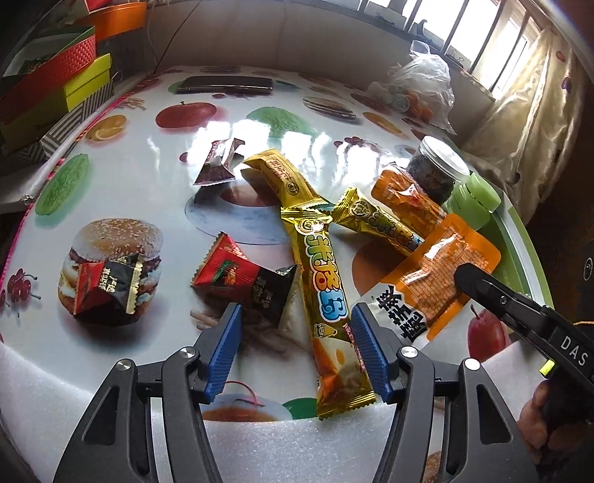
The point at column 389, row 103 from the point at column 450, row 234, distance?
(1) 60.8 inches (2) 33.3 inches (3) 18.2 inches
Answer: 3
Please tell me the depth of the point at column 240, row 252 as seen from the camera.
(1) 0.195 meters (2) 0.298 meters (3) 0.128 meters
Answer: 3
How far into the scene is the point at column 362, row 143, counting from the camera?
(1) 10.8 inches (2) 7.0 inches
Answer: 1
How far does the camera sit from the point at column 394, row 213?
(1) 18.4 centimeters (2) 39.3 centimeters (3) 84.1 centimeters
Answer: 1
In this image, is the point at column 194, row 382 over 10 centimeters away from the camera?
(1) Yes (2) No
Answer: 2
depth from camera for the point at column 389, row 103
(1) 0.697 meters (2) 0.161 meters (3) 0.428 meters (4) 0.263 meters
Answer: 3
